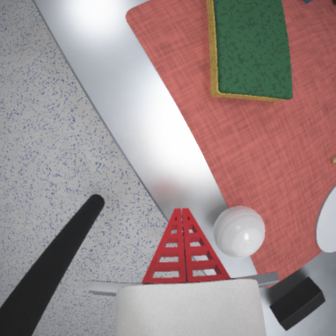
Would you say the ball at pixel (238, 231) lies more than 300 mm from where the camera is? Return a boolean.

false

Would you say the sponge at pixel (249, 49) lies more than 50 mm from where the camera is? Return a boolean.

true

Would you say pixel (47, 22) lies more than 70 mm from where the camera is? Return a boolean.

true

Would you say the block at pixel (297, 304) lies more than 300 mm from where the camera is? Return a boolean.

false

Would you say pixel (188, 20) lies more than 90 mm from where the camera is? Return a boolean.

true

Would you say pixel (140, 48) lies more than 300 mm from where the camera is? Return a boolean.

false

